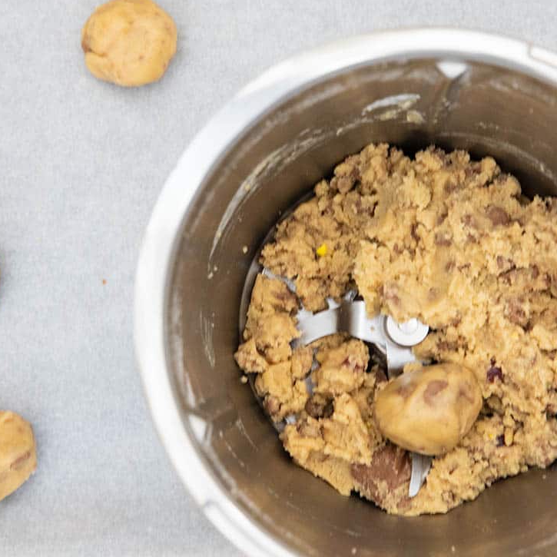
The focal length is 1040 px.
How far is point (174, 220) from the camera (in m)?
0.347
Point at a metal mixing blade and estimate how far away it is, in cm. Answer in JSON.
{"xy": [378, 339], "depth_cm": 40.4}
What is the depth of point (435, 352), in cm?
39.3
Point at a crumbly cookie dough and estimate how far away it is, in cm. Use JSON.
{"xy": [439, 283], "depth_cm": 38.7}
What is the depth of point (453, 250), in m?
0.388
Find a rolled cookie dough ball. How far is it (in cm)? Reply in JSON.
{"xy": [429, 408], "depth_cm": 36.7}
